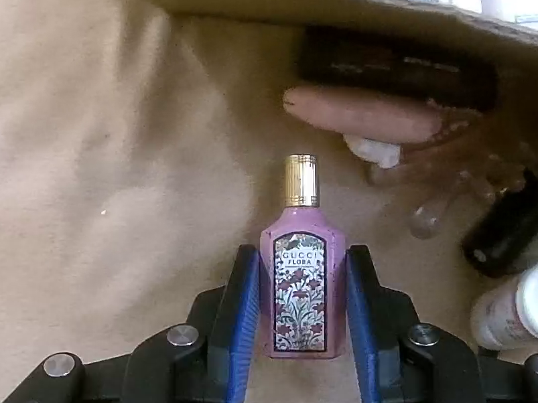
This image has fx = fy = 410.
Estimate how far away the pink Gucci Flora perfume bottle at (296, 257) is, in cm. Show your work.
True size: about 2.3 cm
Edges: (261, 257), (344, 257)
Size in pixels = 344 - 261 = 83 px
Depth = focal length * true size / size in pixels = 410 * 2.3 / 83 = 11.4 cm
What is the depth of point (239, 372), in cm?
7.5
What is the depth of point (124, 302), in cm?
12.6
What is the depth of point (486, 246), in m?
0.140
